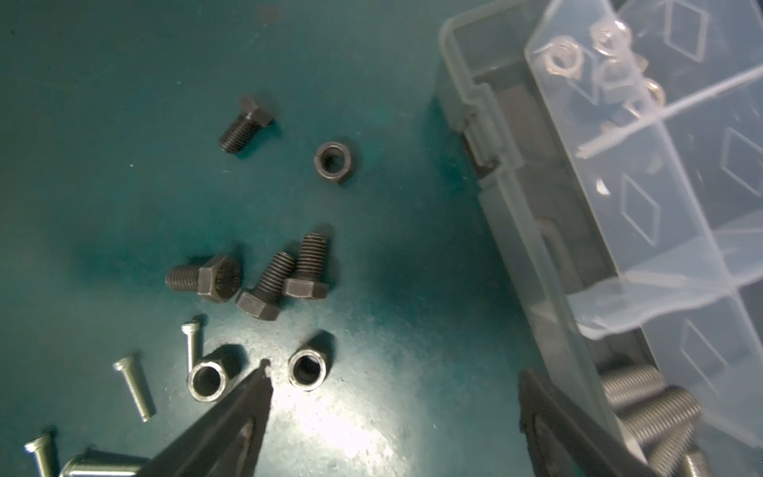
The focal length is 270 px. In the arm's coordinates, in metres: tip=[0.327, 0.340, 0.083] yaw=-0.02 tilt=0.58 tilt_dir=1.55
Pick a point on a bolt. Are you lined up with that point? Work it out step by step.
Bolt: at (252, 118)
Where the gripper would land: (388, 333)
Gap right in the picture ≈ -0.078 m
Gap up in the picture ≈ 0.117 m
Picture right, in the arm's axes = (cos(yaw), sin(yaw)) = (cos(-0.02), sin(-0.02)) = (1.000, -0.020)
Picture up, in the arm's axes = (-sin(yaw), cos(yaw)) = (0.020, 1.000)
Move = gap right × picture right + gap up × picture up = -0.078 × (1.000, -0.020) + 0.117 × (0.020, 1.000) = (-0.076, 0.119) m
Target = tip + move = (0.327, 0.340) + (-0.076, 0.119) = (0.251, 0.459) m
Length of the move = √((-0.076)² + 0.119²) = 0.141 m
Lined up (within 0.02 m)? 0.141 ≥ 0.02, so no
